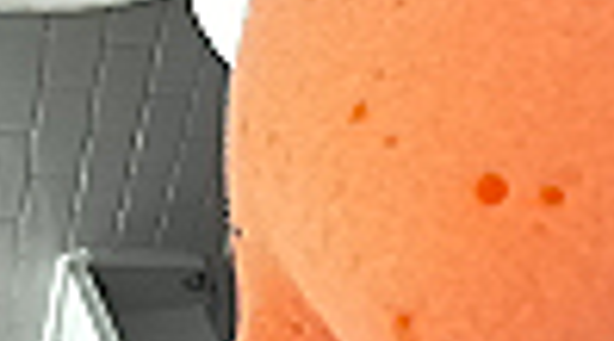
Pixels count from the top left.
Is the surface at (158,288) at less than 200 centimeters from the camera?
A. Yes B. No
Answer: A
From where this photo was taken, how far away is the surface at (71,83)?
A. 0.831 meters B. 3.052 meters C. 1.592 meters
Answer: A
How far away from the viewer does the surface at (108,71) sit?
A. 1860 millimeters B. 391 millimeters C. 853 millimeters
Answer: C
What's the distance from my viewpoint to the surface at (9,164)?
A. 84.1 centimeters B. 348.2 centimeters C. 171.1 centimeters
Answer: A
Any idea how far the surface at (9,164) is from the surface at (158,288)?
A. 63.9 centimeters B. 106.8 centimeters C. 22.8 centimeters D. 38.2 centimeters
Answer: D
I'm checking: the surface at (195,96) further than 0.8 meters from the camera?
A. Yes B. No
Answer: A
